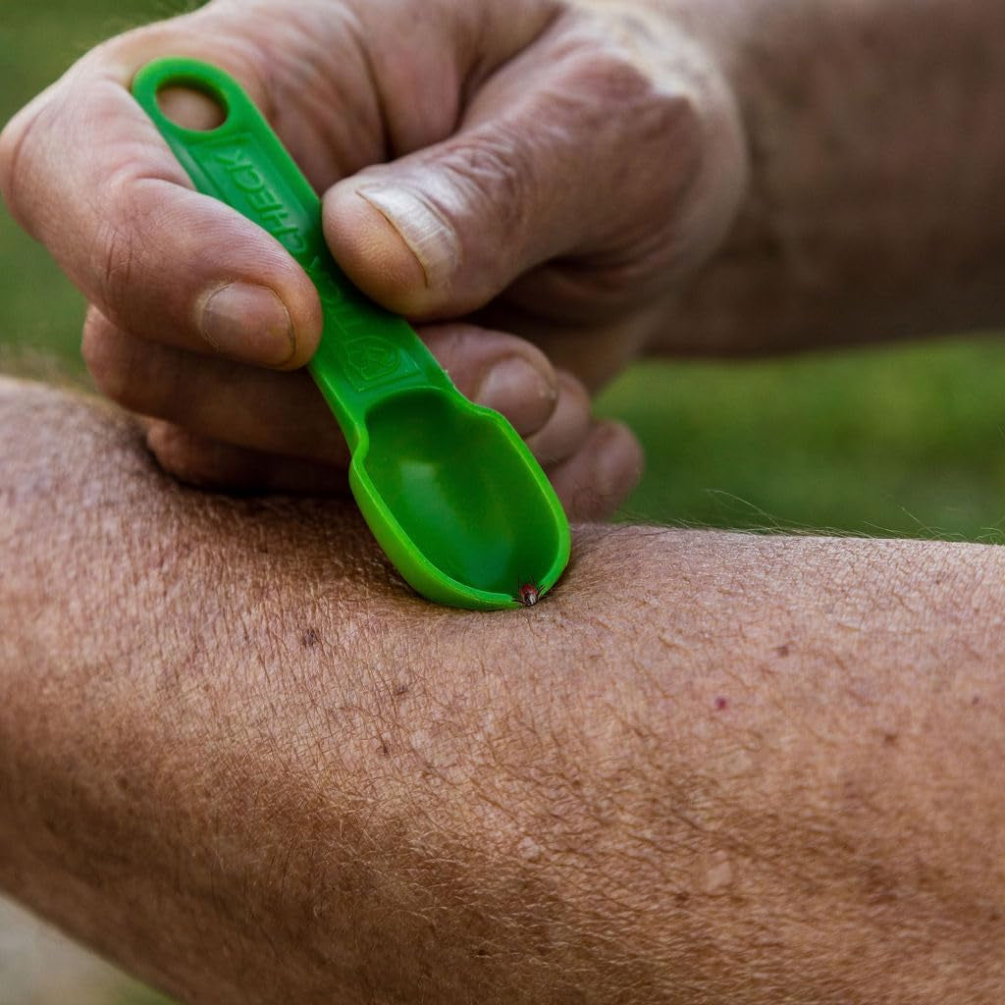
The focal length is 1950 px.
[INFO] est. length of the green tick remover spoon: 4.0 inches
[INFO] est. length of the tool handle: 2.6 inches
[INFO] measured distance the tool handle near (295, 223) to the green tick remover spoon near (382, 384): 1.3 inches
